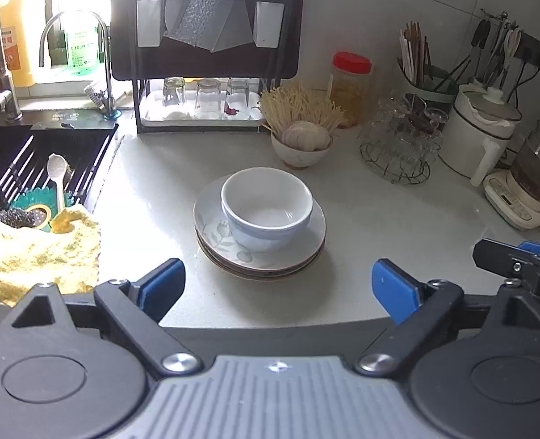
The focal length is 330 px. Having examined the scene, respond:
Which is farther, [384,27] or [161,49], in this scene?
[384,27]

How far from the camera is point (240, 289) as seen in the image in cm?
44.6

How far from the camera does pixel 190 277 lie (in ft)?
1.463

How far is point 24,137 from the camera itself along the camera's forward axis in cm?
64.5

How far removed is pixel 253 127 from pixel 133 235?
36.6 centimetres

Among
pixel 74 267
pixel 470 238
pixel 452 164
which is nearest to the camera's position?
pixel 74 267

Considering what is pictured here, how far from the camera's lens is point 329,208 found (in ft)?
1.900

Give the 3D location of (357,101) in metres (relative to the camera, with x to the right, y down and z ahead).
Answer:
(0.211, -0.281, 0.749)

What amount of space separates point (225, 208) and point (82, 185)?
0.403 m

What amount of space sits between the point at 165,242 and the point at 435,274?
0.432 m

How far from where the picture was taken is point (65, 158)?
65.9 centimetres

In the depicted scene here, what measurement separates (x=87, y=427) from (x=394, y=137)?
663mm

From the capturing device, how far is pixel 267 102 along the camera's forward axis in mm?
602

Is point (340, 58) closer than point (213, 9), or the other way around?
point (213, 9)

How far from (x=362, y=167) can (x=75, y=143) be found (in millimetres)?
648

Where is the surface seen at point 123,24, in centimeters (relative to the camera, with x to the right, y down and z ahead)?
(-30.9, -39.4, 55.9)

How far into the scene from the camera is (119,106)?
727mm

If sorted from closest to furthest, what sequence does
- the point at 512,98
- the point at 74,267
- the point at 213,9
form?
1. the point at 74,267
2. the point at 213,9
3. the point at 512,98

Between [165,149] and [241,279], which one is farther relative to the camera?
[165,149]

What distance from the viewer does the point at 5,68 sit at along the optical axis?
54.3 centimetres

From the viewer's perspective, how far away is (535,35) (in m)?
0.687

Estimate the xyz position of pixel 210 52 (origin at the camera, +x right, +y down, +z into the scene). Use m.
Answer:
(-0.121, -0.328, 0.599)

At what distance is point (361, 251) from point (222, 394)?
19.38 inches
